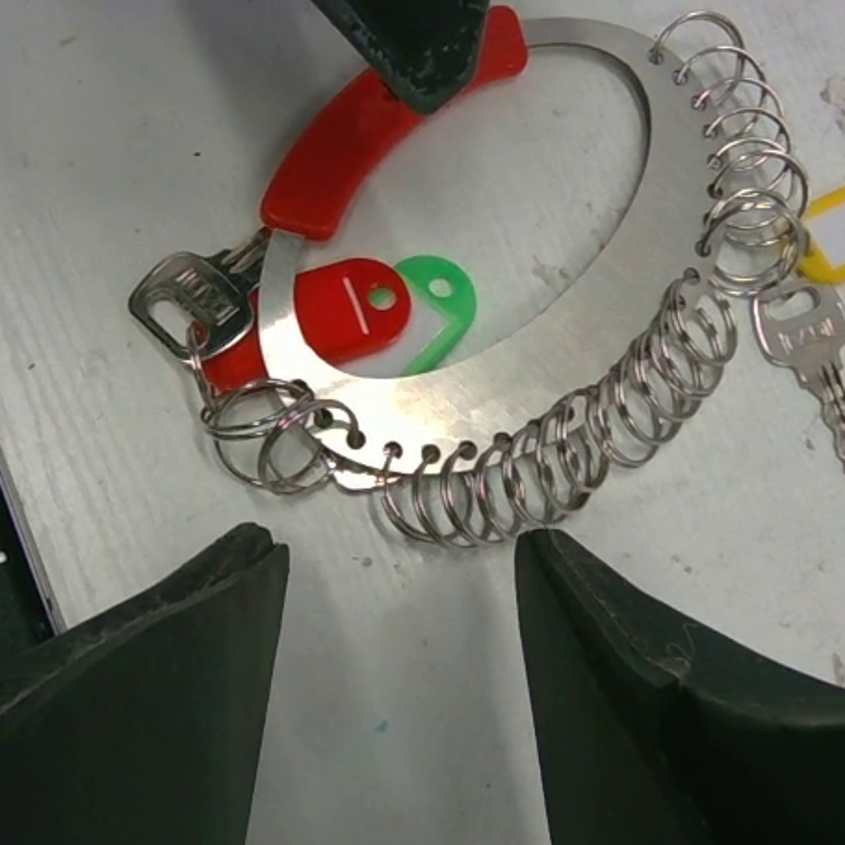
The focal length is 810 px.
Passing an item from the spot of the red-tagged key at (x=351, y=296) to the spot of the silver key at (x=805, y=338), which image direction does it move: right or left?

right

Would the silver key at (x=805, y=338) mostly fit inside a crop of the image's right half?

yes

